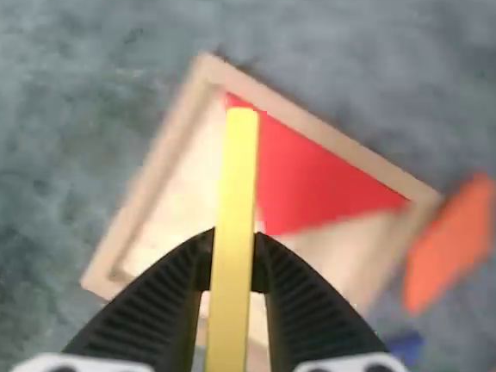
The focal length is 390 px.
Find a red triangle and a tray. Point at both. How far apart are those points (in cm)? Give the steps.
Red triangle: pixel (310, 180), depth ≈ 17.3 cm
Tray: pixel (140, 206), depth ≈ 17.7 cm
Difference across the image ≈ 7.7 cm
Depth difference = 17.7 − 17.3 = 0.4 cm
Straight-line distance = √(difference across the image² + depth difference²) = √(7.7² + 0.4²) = 7.7 cm
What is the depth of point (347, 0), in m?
0.170
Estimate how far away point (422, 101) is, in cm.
17.8
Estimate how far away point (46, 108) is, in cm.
17.9
